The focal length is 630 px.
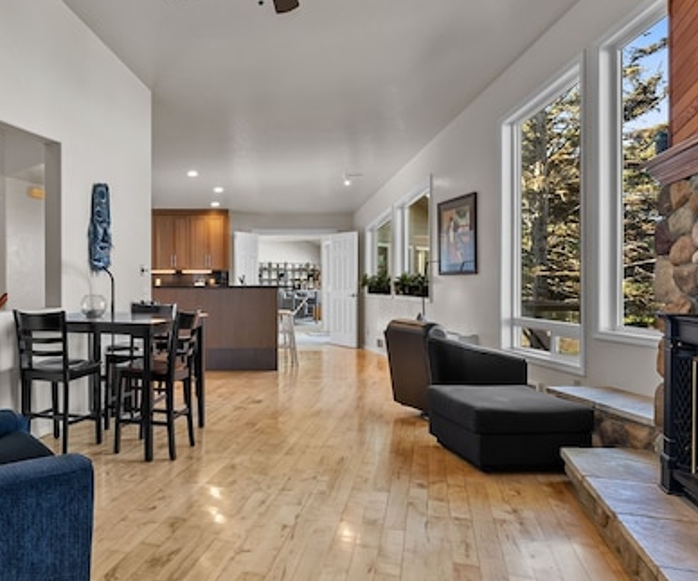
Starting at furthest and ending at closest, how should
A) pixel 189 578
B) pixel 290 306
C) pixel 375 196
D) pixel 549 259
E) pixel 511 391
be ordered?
pixel 290 306 > pixel 375 196 > pixel 549 259 > pixel 511 391 > pixel 189 578

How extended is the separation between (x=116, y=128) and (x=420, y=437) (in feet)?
12.1

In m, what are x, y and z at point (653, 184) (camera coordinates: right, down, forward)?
(1.79, -0.63, 3.76)

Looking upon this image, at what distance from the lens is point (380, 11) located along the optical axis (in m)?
4.47

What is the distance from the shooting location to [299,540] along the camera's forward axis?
2.70m

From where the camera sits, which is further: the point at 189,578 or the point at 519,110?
the point at 519,110

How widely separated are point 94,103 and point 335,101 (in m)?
2.44

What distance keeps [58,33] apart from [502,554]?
4.38 metres

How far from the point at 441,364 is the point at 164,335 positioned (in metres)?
2.02

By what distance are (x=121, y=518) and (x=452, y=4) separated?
3.78 meters

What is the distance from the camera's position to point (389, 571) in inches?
95.8

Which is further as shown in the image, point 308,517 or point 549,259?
point 549,259

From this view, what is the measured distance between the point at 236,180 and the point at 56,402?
684 cm

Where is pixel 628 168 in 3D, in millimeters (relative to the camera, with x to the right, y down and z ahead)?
(1739, -763, 3974)

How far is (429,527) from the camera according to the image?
286 cm

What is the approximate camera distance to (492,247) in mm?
5993

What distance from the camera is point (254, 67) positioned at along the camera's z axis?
18.1ft

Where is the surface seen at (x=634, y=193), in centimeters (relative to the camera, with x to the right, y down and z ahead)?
(176, -60, 394)

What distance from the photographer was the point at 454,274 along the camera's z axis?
706 cm

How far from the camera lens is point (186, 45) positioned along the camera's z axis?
16.5ft

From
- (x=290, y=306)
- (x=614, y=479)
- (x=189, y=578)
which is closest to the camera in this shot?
(x=189, y=578)

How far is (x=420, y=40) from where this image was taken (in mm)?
4987
